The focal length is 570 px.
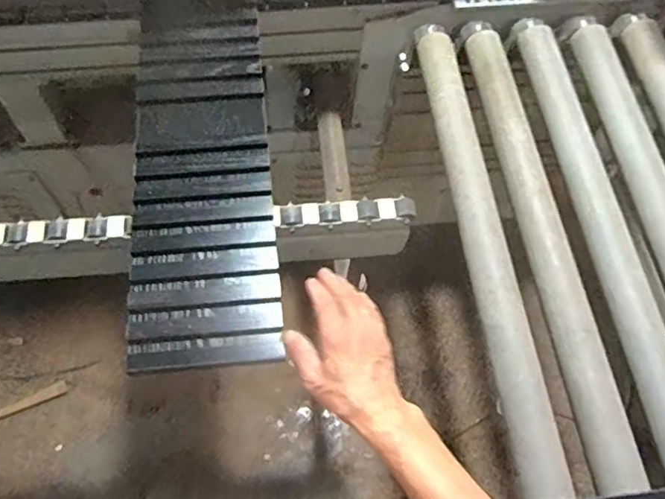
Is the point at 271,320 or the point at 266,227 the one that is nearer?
the point at 271,320

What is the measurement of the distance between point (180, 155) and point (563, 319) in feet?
1.73

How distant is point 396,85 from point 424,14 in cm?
12.5

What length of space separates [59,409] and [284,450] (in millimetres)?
619

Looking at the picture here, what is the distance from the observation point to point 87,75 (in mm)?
1005

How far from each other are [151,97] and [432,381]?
1113mm

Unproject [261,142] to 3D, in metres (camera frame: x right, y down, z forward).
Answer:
(-0.096, -0.142, 0.753)

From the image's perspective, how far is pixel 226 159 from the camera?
0.75m

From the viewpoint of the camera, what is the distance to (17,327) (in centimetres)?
156.9

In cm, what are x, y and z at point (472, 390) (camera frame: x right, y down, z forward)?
(38.0, 38.4, 157.1)

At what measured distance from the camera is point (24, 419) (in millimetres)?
1482

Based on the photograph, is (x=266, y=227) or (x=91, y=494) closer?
(x=266, y=227)

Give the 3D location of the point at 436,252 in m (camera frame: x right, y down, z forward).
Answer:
(0.315, 0.008, 1.743)

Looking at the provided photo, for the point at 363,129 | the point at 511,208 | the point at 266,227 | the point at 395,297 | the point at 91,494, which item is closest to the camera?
the point at 266,227

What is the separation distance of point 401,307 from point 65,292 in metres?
0.97

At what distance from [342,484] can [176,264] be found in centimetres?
100.0

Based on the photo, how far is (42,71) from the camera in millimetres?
972

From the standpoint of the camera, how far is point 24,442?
145.9cm

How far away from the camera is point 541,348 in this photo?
705 mm

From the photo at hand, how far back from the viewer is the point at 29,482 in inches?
55.88

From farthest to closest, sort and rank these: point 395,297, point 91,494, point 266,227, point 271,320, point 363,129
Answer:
point 395,297
point 91,494
point 363,129
point 266,227
point 271,320

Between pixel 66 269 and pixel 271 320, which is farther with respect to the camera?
pixel 66 269

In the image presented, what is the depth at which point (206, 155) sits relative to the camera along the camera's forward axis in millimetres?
750
